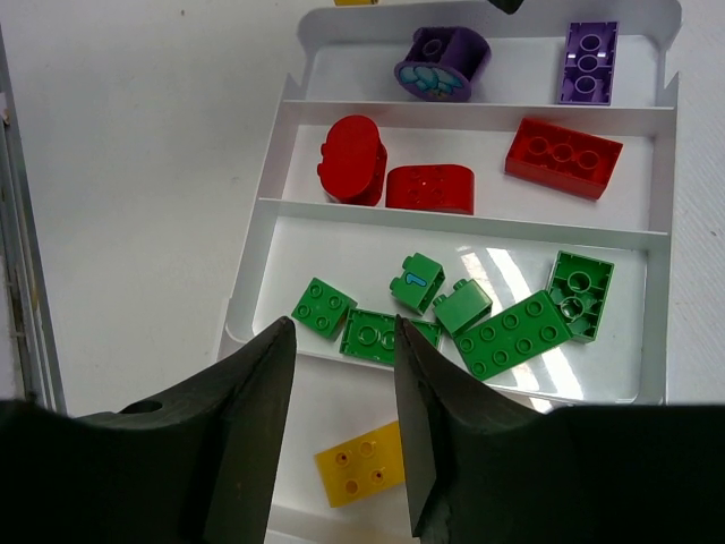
Q1. Depth estimate for the point at (318, 71), please. Reply in plain English.
A1. 0.372m or so.

Q2. Can you tell how far the point at (665, 50) is from the camera? Reply in plain English.
A2. About 0.295m.

Q3. Please verify whether the lens is less than 0.2m from the point at (580, 82).
A3. no

Q4. Length of the straight line joining the point at (580, 82) and the point at (665, 50)? Reply in plain English.
A4. Around 0.063m.

Q5. What's the depth of the point at (421, 129) in this frame? Reply in plain English.
A5. Maybe 0.334m.

